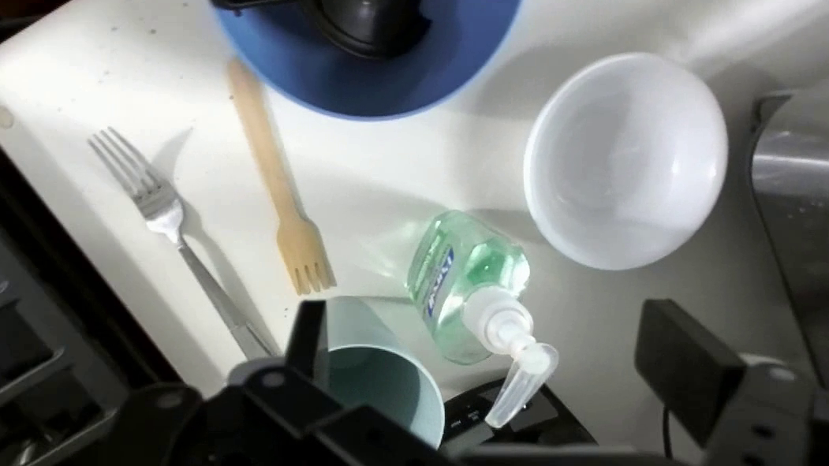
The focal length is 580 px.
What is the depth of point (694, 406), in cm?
13.3
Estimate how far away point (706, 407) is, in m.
0.13
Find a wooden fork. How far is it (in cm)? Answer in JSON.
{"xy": [278, 179], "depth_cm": 37.8}
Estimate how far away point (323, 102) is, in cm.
31.4
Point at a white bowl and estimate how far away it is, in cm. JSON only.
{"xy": [625, 162], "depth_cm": 40.1}
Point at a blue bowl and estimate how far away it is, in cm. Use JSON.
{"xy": [372, 84], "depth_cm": 34.4}
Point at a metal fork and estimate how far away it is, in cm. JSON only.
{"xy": [162, 214], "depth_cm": 37.2}
